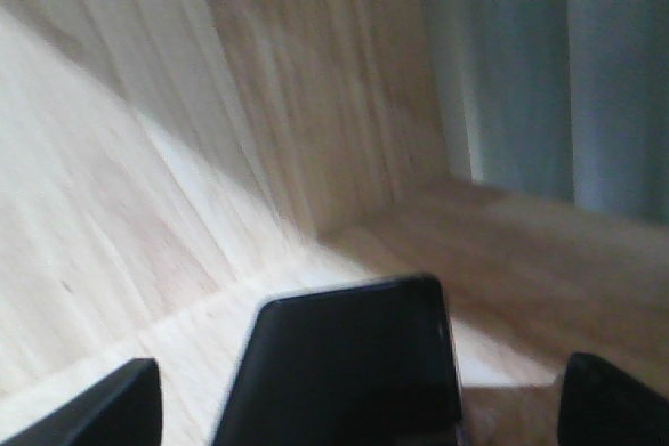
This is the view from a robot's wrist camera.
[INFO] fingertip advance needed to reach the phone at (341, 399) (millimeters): 17
